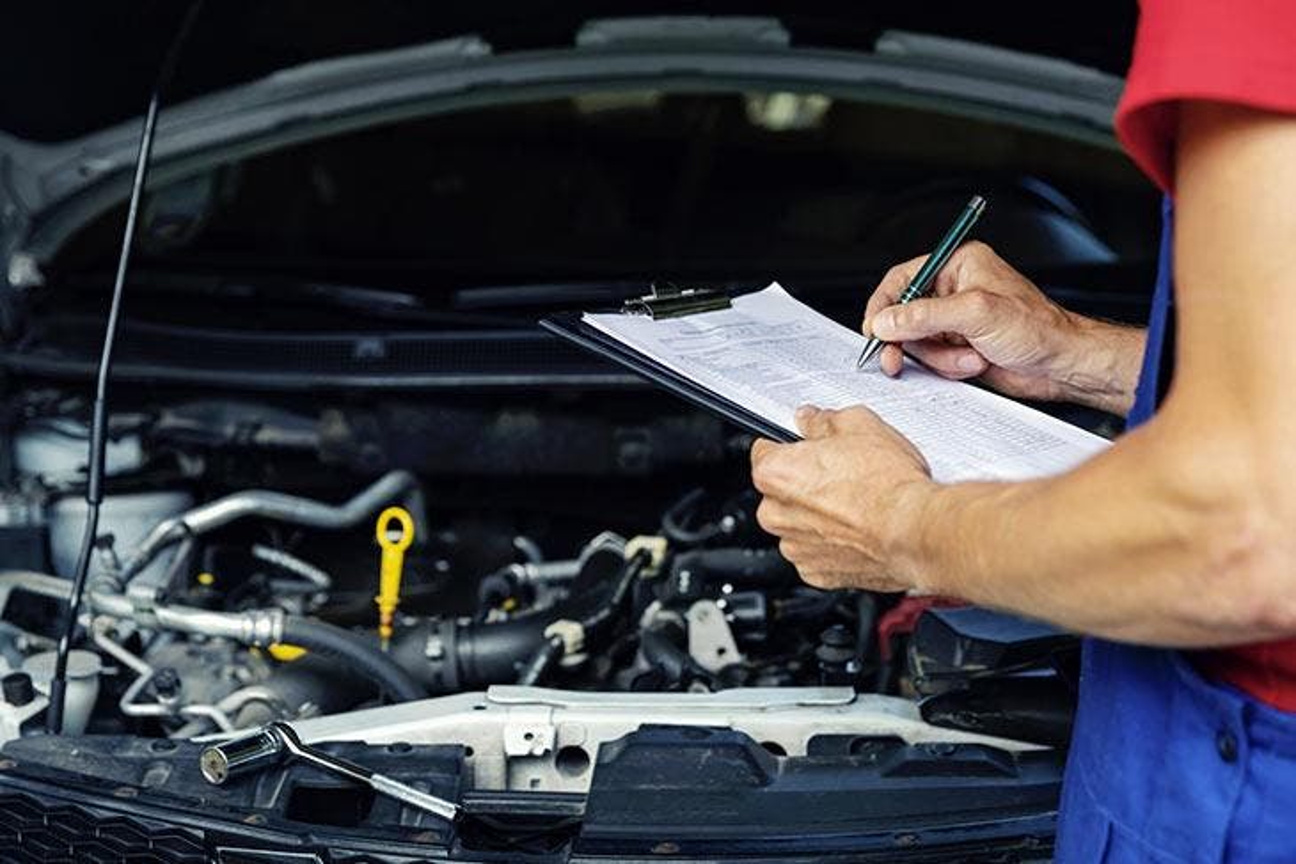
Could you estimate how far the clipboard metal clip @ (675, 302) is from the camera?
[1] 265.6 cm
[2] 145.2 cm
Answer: [2]
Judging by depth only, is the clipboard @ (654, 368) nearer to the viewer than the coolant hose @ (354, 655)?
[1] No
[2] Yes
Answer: [2]
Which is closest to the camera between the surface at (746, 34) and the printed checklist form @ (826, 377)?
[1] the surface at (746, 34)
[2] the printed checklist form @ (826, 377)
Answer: [2]
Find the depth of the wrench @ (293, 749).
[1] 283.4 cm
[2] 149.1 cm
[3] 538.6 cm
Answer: [2]
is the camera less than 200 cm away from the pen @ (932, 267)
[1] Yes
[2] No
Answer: [1]
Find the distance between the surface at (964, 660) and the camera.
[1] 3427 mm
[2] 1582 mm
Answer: [2]
